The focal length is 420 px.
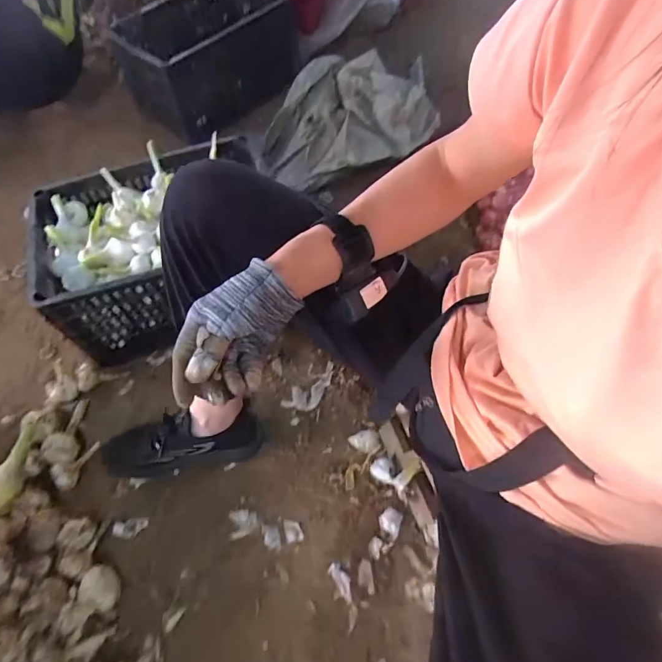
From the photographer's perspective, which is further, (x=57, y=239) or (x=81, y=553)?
(x=57, y=239)

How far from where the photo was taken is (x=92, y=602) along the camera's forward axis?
0.597 m

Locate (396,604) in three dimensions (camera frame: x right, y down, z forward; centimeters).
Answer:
(9.6, 40.1, 62.7)

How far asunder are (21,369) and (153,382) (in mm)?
441

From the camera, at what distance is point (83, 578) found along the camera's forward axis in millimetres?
609

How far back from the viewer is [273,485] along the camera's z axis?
2.378 feet

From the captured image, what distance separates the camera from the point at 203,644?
1.989 ft

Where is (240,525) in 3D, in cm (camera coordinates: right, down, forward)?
(-14.9, 31.7, 69.0)

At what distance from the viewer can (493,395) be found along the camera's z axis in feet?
1.313

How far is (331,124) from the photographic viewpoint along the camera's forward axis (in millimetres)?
1142

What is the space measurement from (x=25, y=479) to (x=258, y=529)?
412 mm

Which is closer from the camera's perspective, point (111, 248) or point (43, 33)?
point (111, 248)

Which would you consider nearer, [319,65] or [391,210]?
[391,210]

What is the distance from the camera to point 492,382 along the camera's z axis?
0.402m

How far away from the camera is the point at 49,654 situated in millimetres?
553

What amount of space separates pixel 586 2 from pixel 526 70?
0.141 ft

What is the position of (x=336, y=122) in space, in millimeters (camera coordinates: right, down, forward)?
(15, -573, 1140)

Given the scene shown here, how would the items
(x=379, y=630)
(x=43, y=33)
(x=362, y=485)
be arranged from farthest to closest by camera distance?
(x=43, y=33) → (x=362, y=485) → (x=379, y=630)

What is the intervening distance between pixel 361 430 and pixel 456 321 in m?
0.372

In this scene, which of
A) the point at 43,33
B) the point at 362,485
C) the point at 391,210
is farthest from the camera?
the point at 43,33

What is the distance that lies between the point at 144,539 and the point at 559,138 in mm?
772

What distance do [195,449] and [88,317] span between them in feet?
1.004

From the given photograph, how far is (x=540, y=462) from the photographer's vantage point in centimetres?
36.9
